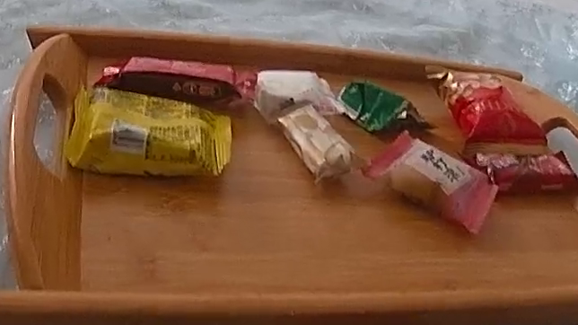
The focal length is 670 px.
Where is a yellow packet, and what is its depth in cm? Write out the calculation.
Location: (149, 145)
Endpoints: (71, 124), (229, 153)
Size in pixels = √((229 − 71)² + (153 − 124)²) = 161 px
Real size ≈ 8.2 cm
Depth = focal length × real size ÷ size in pixels = 670 × 8.2 ÷ 161 = 34.1 cm
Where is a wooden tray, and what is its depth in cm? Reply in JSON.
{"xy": [305, 316], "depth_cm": 25.5}
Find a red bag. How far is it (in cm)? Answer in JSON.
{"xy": [489, 110], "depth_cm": 39.6}
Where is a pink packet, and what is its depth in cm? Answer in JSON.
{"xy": [435, 180], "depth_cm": 33.5}
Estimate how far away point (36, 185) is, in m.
0.284
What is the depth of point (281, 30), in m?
0.531
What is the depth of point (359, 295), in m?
0.263
